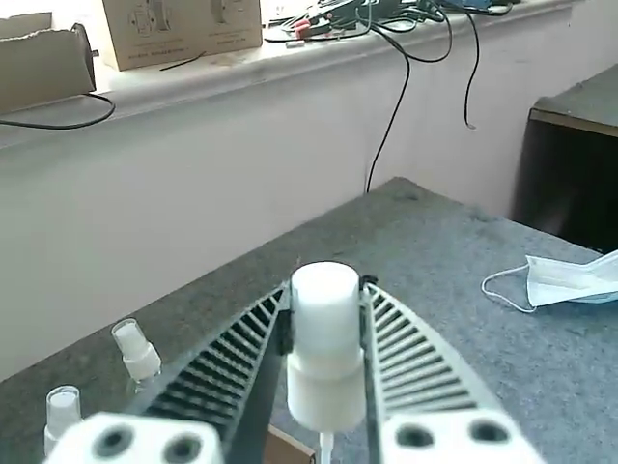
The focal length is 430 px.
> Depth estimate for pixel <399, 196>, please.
76.4 centimeters
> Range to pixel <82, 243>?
47.0 centimeters
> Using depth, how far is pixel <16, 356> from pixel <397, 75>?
64.6 centimeters
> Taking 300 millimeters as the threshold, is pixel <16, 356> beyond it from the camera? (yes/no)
yes
